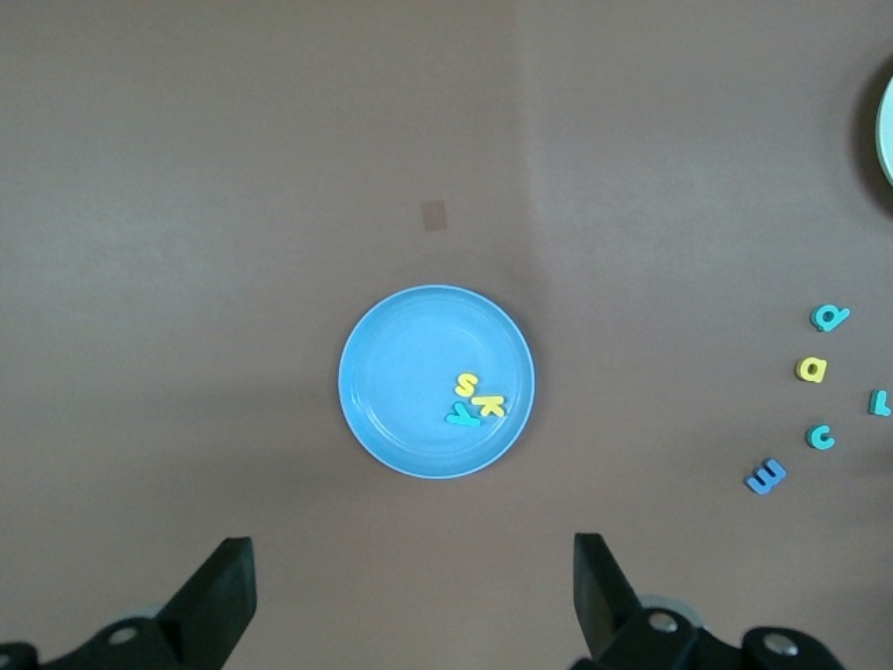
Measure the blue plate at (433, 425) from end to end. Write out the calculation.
Physical span ~ 19.6 cm
Opposite edges: (339, 381), (533, 381)
Span in pixels = 533 - 339 = 194 px
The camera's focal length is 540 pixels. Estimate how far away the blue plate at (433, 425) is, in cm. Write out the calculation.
Depth = focal length * physical span / span in pixels = 540 * 19.6 / 194 = 54.6 cm
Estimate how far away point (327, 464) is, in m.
0.58
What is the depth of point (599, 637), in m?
0.12
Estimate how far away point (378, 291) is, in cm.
56.0
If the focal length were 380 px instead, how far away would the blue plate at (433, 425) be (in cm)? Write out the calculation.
Depth = focal length * physical span / span in pixels = 380 * 19.6 / 194 = 38.4 cm
